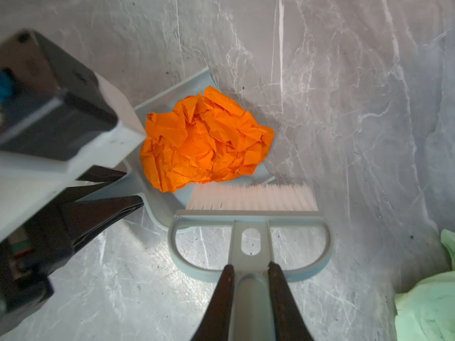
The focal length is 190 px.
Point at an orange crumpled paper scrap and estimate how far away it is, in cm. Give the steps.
Position in the image: (203, 141)
Edges: (140, 157), (256, 122)
Span in the image = √((256 − 140)² + (157 − 122)²) = 121 px
Real span ≈ 11.3 cm
Distance from the camera = focal length × real span / span in the image = 190 × 11.3 / 121 = 17.7 cm
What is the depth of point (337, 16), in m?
0.218
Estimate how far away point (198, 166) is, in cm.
17.8
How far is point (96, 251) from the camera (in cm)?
19.2
